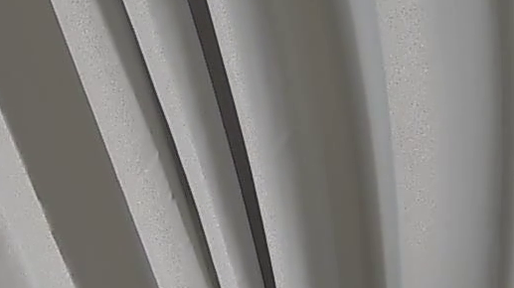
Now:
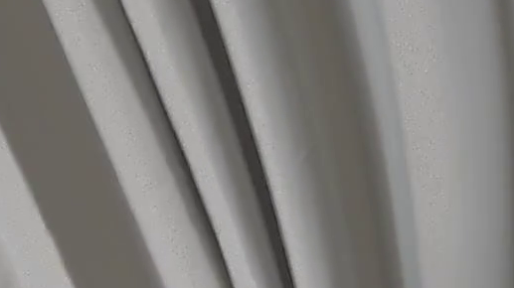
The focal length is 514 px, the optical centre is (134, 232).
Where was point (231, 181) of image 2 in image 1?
[213, 162]
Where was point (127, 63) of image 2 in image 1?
[118, 42]
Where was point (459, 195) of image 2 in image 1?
[444, 191]
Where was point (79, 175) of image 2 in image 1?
[72, 146]
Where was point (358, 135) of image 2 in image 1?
[348, 124]
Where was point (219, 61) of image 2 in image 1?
[208, 44]
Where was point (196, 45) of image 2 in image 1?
[185, 28]
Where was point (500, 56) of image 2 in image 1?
[495, 56]
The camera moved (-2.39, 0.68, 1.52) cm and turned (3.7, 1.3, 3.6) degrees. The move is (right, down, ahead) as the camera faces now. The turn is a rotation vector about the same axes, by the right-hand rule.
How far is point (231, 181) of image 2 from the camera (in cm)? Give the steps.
In image 1: (213, 162)
Lens distortion: small
Corrected for the turn = (213, 162) rotated by (-3.7, -1.3, -3.6) degrees = (197, 191)
Shift in x = 197 - 231 = -34 px
Pixels from centre = 197 - 134 = 63 px
Depth = (focal length · move right - pixels from centre · move ahead) / shift = (514 · (-2.39) - 63 · 1.52) / (-34) = (-1228.46 - 95.76) / (-34) = -1324.22 / (-34) = 38.9 cm
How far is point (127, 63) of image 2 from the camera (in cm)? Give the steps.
In image 1: (118, 42)
Lens distortion: too large to triangulate
Depth by eye ≈ 36.8 cm
